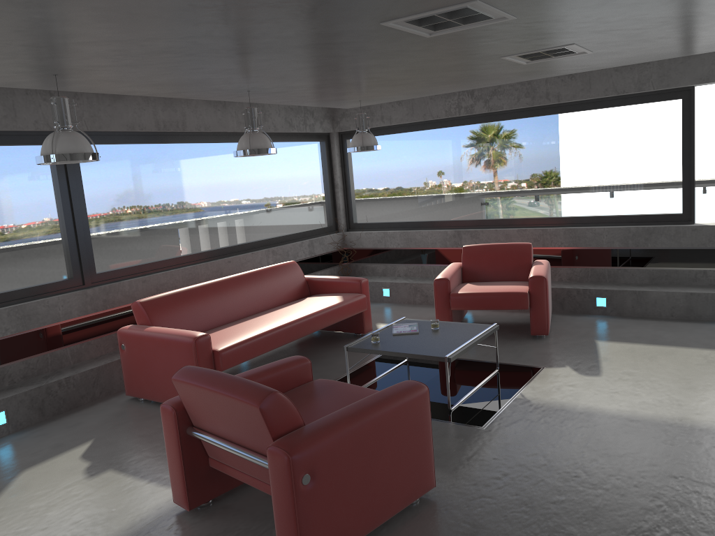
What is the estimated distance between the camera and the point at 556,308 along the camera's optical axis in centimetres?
739

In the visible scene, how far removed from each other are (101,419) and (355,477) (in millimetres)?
3039

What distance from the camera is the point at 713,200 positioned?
876 centimetres

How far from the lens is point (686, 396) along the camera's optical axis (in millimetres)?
4624

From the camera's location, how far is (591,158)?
7.42 metres

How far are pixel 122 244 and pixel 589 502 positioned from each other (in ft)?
16.5

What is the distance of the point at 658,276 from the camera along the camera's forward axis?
7069mm

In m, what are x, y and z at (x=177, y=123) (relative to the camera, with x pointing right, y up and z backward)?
(-1.97, 1.59, -6.78)

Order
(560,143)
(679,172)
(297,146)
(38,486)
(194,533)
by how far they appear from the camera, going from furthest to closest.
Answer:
(297,146) > (560,143) > (679,172) > (38,486) > (194,533)

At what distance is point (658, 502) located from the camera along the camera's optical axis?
3.27 m

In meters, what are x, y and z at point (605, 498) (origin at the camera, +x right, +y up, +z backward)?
(1.34, -1.25, -3.36)

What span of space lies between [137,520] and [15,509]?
0.87 meters

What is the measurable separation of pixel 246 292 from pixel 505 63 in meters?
3.38

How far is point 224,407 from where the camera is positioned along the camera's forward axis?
10.2ft

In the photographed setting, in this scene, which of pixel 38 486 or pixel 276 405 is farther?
pixel 38 486

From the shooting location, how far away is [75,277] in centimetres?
592

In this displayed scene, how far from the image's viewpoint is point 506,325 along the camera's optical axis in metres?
7.00

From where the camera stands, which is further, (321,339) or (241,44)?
(321,339)

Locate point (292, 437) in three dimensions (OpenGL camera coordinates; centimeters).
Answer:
(-30, -78, -286)

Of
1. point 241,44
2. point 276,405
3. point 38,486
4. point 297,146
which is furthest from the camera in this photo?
point 297,146

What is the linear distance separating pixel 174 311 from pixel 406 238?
398 centimetres

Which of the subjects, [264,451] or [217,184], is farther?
[217,184]

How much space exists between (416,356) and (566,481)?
155 centimetres
